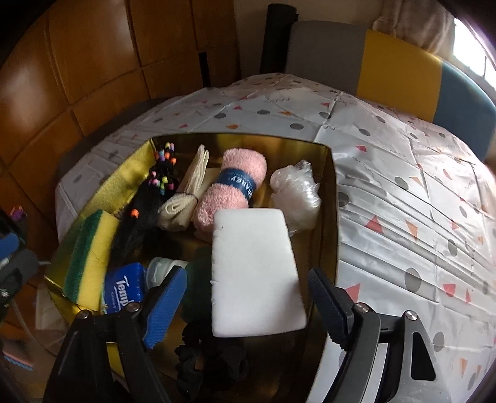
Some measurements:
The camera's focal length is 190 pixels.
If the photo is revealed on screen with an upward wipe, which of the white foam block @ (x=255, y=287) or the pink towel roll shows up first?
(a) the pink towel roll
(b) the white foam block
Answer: (b) the white foam block
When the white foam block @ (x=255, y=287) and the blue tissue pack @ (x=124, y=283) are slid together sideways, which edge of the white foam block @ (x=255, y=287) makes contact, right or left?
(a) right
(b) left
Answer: (b) left
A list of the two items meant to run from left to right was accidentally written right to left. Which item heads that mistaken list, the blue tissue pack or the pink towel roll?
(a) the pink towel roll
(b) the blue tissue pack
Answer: (a) the pink towel roll
